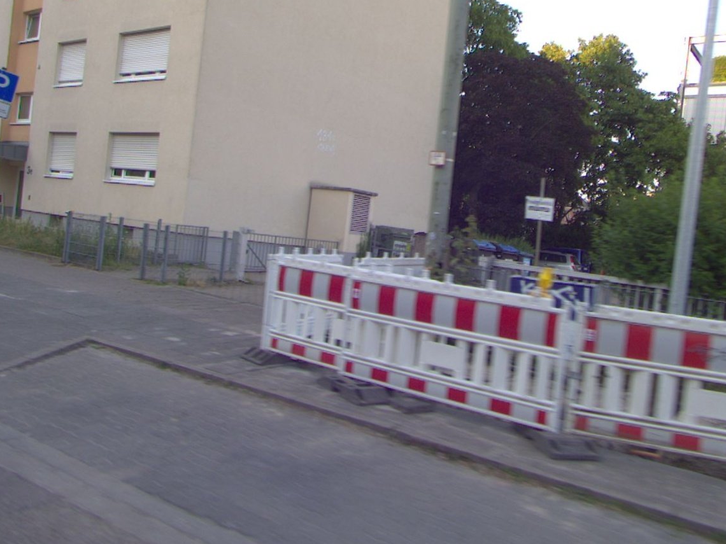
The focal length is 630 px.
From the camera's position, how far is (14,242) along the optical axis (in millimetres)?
16379

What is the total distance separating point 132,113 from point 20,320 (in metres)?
11.4

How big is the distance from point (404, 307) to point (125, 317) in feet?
15.7

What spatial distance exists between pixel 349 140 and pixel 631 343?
673 inches

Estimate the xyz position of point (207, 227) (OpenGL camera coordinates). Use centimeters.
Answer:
(-408, 115, -1691)

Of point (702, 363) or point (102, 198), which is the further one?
point (102, 198)

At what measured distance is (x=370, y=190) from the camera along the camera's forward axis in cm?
2201

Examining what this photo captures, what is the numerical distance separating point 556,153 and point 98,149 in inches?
667

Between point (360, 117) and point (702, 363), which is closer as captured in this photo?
point (702, 363)

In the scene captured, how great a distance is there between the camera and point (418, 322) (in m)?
5.44

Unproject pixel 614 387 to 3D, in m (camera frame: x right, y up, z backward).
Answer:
(3.07, -1.36, -7.51)

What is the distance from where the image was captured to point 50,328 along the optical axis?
24.7 feet

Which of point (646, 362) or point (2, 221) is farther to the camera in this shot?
point (2, 221)

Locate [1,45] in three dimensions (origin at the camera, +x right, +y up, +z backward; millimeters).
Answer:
(-12777, 7777, -23083)

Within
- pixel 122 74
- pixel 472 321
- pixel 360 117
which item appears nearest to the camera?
pixel 472 321

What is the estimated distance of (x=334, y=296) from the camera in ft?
20.2

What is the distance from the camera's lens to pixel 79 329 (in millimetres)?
7618

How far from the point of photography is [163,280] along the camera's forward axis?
12.4m

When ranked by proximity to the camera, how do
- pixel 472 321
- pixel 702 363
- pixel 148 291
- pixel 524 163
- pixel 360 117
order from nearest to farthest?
pixel 702 363 → pixel 472 321 → pixel 148 291 → pixel 360 117 → pixel 524 163

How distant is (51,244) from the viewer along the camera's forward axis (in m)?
15.9

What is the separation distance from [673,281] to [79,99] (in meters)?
17.9

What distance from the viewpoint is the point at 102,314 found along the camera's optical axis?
8782 millimetres

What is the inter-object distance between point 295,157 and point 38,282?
9211mm
